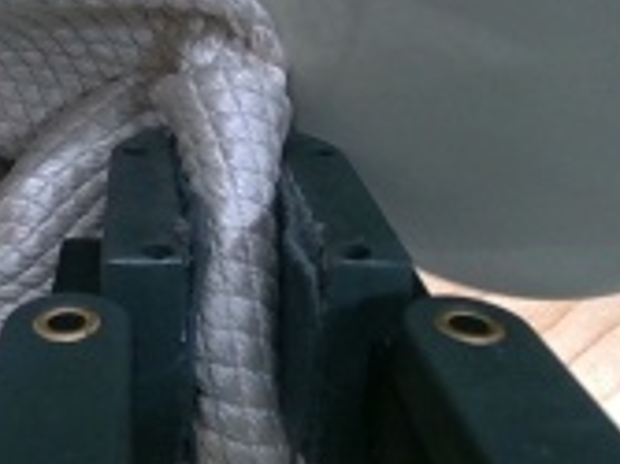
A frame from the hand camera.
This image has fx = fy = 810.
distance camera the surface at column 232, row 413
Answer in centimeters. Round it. About 9 centimeters.
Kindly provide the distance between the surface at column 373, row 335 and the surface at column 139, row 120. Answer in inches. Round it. Around 2 inches.
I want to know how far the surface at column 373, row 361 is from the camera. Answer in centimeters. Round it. Close to 8 centimeters.
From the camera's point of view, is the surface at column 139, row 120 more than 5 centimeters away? yes
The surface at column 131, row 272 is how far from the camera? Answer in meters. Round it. 0.08 meters from the camera.
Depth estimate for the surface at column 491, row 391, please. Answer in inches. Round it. Close to 3 inches.
